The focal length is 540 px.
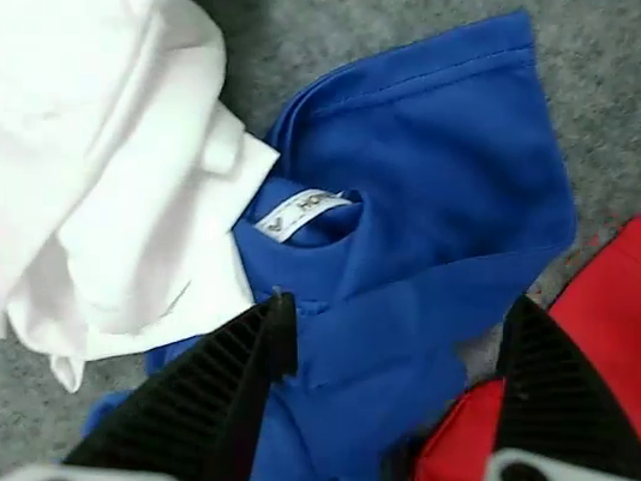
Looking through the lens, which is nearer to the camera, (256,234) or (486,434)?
(256,234)

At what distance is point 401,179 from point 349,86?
0.039 meters

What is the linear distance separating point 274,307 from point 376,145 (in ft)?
0.324

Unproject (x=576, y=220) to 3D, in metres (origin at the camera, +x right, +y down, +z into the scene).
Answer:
(0.100, -0.008, 0.214)

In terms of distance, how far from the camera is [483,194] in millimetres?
206

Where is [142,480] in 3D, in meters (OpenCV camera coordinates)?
(-0.024, 0.032, 0.074)

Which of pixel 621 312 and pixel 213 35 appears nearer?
pixel 213 35

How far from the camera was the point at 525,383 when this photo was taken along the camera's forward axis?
96 mm

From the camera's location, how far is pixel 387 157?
0.657 ft

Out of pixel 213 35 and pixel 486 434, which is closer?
pixel 213 35

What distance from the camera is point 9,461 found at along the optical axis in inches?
9.39

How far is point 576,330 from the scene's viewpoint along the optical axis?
226 mm

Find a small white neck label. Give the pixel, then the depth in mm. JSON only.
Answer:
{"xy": [304, 212], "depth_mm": 187}

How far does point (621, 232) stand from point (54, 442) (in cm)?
24.8

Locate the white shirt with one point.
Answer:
(90,118)

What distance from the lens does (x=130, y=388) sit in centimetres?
23.0

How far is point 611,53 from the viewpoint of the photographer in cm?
19.5

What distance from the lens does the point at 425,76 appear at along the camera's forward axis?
0.191 m

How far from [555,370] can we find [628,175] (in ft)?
0.466
